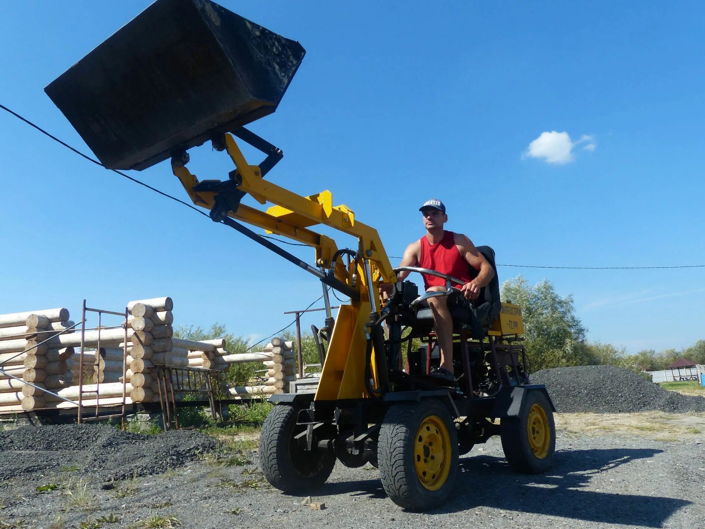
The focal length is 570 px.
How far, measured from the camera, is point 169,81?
13.4ft

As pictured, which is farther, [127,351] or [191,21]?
[127,351]

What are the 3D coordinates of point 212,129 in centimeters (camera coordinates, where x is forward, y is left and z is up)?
(422, 104, 100)

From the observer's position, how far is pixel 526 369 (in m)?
7.68

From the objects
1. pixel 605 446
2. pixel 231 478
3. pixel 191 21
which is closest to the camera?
pixel 191 21

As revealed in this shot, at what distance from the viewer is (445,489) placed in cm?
480

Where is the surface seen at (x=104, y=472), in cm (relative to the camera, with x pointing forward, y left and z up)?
(669, 294, -245)

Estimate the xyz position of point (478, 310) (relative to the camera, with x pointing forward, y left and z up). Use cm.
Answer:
(611, -135, -50)

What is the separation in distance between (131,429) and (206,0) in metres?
9.43

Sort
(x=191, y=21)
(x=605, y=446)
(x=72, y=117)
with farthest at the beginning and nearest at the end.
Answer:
(x=605, y=446) > (x=72, y=117) > (x=191, y=21)

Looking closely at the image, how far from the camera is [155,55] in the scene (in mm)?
4039

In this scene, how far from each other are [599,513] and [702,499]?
1104mm

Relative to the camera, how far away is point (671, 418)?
12636 mm

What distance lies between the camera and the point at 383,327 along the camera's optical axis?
603 cm

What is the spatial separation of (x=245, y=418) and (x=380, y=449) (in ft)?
30.9

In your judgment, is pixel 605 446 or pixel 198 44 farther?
pixel 605 446

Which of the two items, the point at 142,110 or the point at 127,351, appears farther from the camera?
the point at 127,351

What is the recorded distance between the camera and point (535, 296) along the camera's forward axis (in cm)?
3627

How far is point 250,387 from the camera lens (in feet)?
57.7

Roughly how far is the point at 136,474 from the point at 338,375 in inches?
115

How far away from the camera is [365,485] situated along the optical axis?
19.0ft

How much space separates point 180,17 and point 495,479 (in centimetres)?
527

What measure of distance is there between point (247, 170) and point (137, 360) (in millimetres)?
8299
